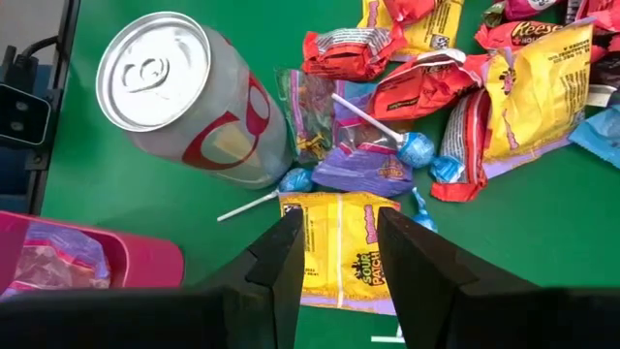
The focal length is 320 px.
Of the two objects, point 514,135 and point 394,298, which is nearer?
point 394,298

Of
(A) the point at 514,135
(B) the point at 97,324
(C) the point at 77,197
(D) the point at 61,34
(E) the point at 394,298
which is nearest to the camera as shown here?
(B) the point at 97,324

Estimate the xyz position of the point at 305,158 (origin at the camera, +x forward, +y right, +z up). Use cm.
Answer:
(21.4, -0.2, 1.0)

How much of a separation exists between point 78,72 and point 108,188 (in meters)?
0.128

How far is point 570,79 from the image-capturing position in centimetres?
17.7

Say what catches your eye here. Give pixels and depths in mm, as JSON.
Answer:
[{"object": "purple wrapped sweet", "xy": [373, 167], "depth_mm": 202}, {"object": "white stick", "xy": [249, 206], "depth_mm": 234}, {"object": "yellow flat candy packet", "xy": [341, 246], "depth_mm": 203}]

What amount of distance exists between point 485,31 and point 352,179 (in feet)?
0.448

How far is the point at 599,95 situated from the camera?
0.183 meters

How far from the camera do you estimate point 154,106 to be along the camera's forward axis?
0.126 meters

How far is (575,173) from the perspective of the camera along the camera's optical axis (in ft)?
0.639

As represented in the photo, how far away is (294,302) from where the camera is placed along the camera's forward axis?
0.280ft

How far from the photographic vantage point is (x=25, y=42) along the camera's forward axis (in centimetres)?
33.1

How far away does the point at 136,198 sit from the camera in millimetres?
262

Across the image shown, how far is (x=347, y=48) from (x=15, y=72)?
29.0 centimetres

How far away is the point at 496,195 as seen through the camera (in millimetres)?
202

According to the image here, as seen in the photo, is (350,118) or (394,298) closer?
(394,298)

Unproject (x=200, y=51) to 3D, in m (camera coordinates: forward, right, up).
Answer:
(0.127, -0.044, 0.050)

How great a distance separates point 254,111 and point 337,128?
0.072 metres
